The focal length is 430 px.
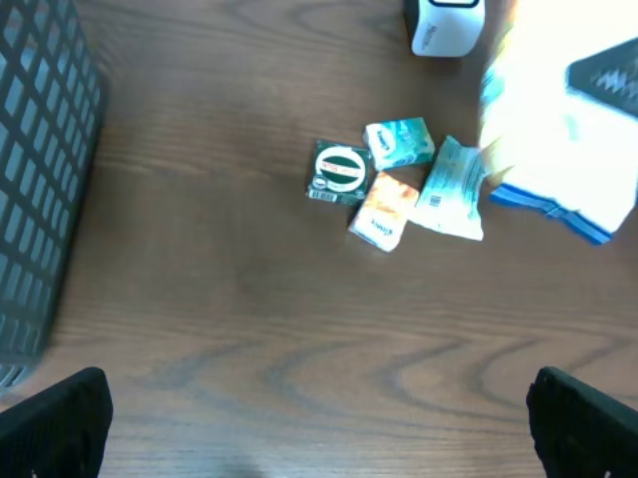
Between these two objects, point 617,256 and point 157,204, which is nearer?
point 157,204

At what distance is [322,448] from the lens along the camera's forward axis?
403mm

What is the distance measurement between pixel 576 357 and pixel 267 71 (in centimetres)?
48.9

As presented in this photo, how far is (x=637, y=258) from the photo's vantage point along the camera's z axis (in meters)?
0.523

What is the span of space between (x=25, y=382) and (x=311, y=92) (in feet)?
1.415

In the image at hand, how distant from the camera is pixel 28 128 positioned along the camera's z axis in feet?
0.982

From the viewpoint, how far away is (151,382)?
40.2 centimetres

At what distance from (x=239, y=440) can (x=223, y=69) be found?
16.49 inches

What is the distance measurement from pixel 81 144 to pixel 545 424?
1.438 ft

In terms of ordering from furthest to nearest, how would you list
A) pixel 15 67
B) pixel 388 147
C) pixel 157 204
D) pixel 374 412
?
1. pixel 388 147
2. pixel 157 204
3. pixel 374 412
4. pixel 15 67

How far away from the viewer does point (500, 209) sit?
0.520 meters

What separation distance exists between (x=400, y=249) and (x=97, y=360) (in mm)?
325

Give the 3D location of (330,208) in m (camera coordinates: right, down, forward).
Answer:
(0.014, -0.034, 0.488)

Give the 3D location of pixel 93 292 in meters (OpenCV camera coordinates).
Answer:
(-0.221, 0.052, 0.422)

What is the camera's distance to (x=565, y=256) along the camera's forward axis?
510 mm

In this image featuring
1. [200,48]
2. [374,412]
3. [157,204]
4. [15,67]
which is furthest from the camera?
[200,48]

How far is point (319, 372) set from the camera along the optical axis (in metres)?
0.426

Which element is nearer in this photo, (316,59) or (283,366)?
(283,366)

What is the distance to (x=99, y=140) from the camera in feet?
1.564

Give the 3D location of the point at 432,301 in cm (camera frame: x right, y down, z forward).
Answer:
(12.2, 6.8, 46.8)

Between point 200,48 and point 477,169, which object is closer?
point 477,169

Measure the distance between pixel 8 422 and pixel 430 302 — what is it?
0.436m

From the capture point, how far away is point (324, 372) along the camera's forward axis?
0.427 meters
